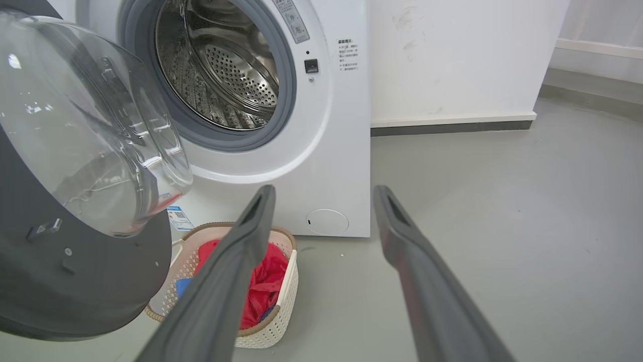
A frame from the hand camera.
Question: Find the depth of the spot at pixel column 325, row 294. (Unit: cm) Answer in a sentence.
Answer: The z-distance from the camera to the spot at pixel column 325, row 294 is 59.7 centimetres.

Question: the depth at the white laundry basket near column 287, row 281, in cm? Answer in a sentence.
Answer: From the look of it, the white laundry basket near column 287, row 281 is 45.6 centimetres from the camera.

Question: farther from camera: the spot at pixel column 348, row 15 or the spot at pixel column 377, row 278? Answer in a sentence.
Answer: Between the spot at pixel column 348, row 15 and the spot at pixel column 377, row 278, the more distant from the lens is the spot at pixel column 377, row 278.

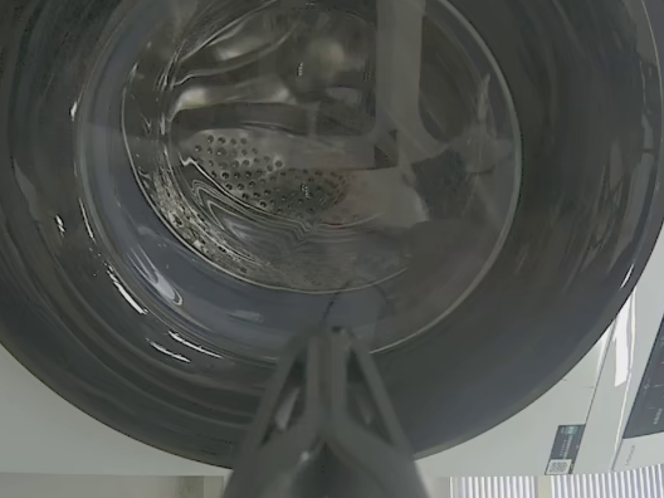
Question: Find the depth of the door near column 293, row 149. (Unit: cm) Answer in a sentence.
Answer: The z-distance from the camera to the door near column 293, row 149 is 46.9 centimetres.

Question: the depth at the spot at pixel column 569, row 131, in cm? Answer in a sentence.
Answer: From the look of it, the spot at pixel column 569, row 131 is 39.0 centimetres from the camera.

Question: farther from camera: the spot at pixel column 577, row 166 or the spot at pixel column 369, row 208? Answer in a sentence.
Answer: Between the spot at pixel column 577, row 166 and the spot at pixel column 369, row 208, the more distant from the lens is the spot at pixel column 369, row 208.

